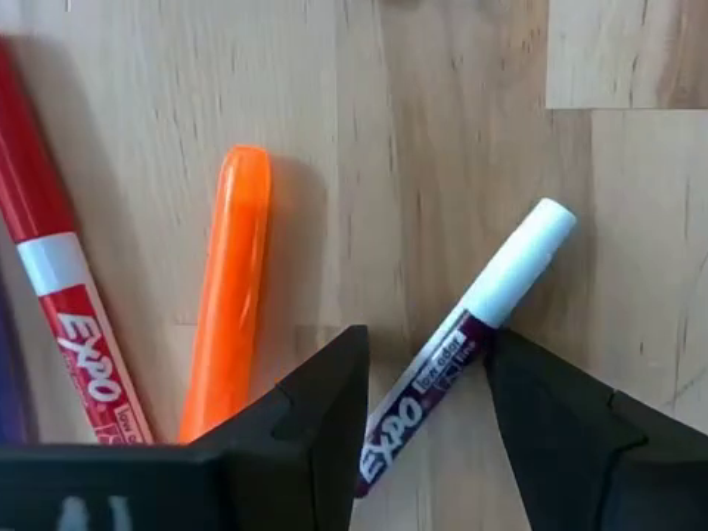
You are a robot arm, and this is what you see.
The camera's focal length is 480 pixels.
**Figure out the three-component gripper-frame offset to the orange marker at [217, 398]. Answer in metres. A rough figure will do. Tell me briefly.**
Move the gripper 0.05 meters left, 0.01 meters down and 0.01 meters back.

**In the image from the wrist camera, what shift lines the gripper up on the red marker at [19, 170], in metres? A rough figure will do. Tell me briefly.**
Correction is 0.09 meters left and 0.04 meters up.

